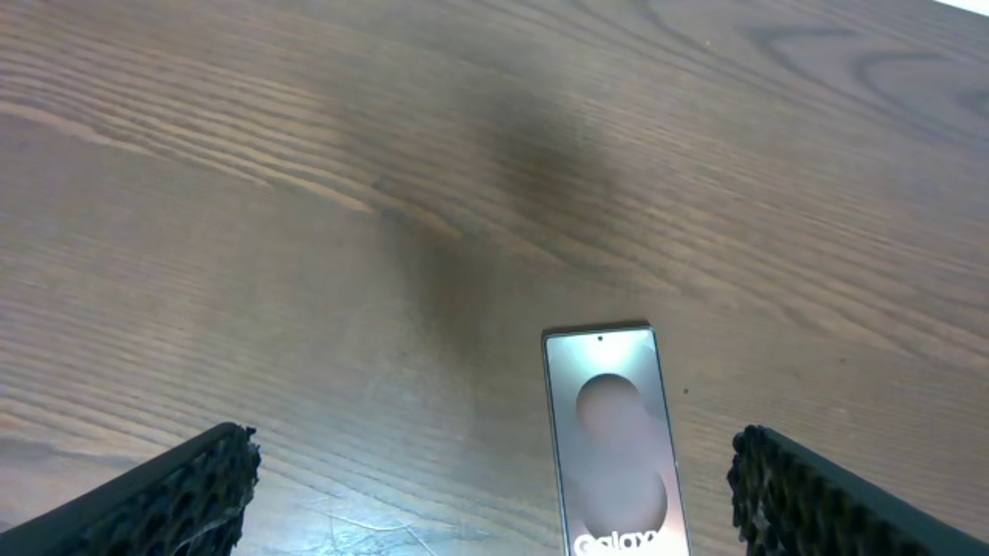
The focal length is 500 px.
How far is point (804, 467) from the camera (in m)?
0.078
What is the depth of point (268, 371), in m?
0.315
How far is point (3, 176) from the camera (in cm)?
32.9
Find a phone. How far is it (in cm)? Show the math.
Pixel: (609, 417)
Endpoints: (555, 450), (670, 437)
Size in pixels = sqrt((670 - 555)**2 + (450 - 437)**2) = 116 px
Actual size ~ 7.6 cm
Depth = focal length * actual size / size in pixels = 500 * 7.6 / 116 = 32.8 cm
